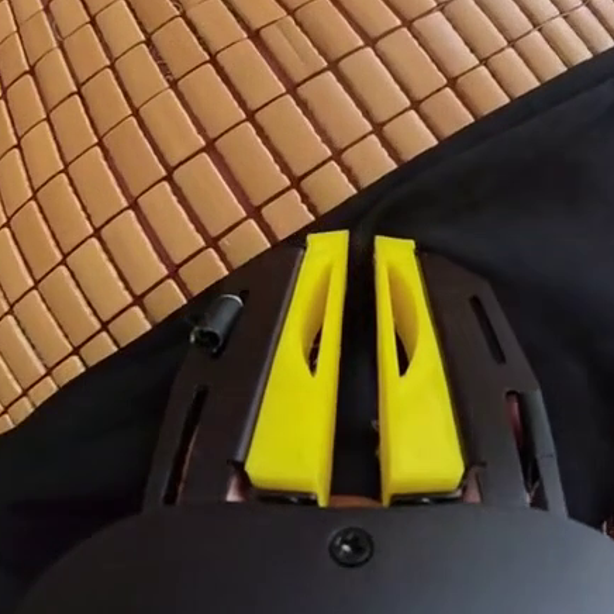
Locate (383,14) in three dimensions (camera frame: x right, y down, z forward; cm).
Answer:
(3.7, -15.4, 17.0)

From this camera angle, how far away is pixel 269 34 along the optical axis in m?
0.176

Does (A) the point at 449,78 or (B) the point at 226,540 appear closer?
(B) the point at 226,540

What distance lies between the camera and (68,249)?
0.633ft

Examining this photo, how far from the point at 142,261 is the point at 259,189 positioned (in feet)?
0.225

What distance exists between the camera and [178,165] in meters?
0.185

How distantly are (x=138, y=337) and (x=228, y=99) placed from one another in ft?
0.411

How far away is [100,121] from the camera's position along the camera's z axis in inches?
7.32

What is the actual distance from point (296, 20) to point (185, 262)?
0.139 m

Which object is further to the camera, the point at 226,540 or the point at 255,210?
the point at 255,210

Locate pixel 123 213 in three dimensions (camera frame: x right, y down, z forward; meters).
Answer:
(-0.095, -0.044, 0.189)

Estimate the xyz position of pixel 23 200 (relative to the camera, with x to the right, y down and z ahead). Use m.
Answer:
(-0.165, -0.052, 0.193)

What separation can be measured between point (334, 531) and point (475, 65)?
213 millimetres

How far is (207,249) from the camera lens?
0.187 m

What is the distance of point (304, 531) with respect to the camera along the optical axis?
55 mm

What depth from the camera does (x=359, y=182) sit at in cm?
17.9

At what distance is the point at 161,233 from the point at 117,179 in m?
0.039

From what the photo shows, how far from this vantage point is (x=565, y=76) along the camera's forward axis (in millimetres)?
160

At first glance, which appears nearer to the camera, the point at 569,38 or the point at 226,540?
the point at 226,540

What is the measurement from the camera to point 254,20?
0.176 m

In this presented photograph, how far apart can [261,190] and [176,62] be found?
8.8 centimetres
